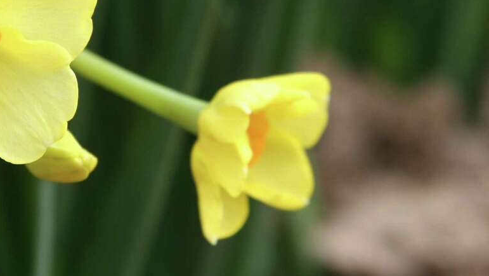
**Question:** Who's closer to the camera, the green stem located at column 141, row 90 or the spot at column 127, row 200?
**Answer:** green stem located at column 141, row 90

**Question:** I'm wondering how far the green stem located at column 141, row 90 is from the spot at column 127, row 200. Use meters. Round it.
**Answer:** 0.07

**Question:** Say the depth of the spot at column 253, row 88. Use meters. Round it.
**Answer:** 0.21

